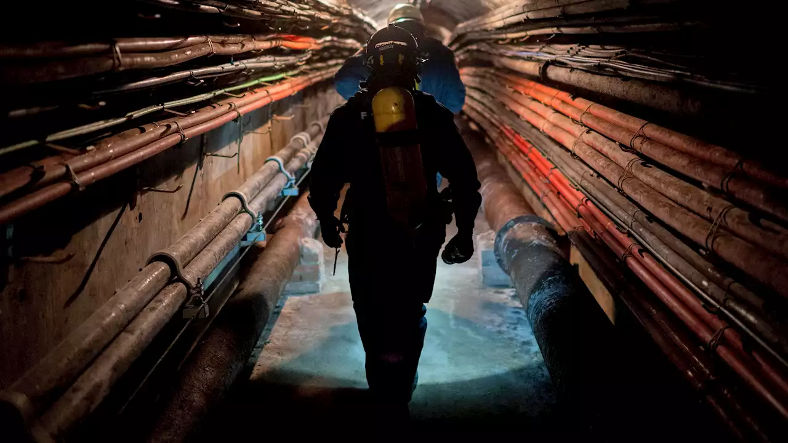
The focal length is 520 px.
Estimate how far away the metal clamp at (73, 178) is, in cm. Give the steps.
Endpoints: (64, 164), (81, 190)
Physical size ≈ 15.2 cm
Size in the image = √((81 − 64)² + (190 − 164)²) = 31 px
Depth = focal length × physical size ÷ size in the image = 520 × 15.2 ÷ 31 = 255.0 cm
